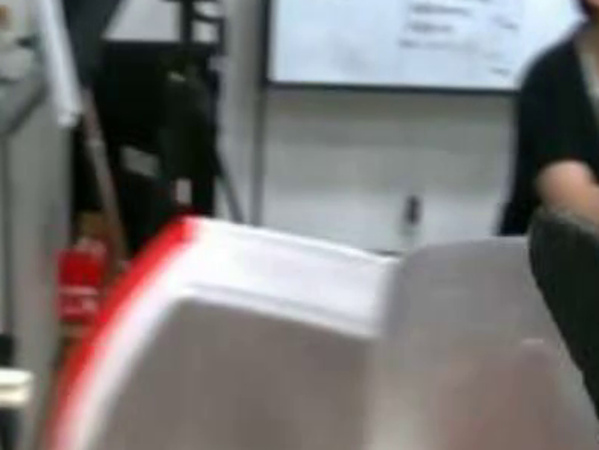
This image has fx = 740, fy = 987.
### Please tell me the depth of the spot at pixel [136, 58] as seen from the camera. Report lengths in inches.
around 97.3 in

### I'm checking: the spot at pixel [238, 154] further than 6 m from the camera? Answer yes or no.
no

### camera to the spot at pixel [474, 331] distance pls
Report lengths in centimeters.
around 35.1 cm

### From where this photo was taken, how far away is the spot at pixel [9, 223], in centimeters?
around 172.8 cm

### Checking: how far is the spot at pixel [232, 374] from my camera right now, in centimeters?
around 35.0 cm

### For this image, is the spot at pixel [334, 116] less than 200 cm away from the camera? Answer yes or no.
no

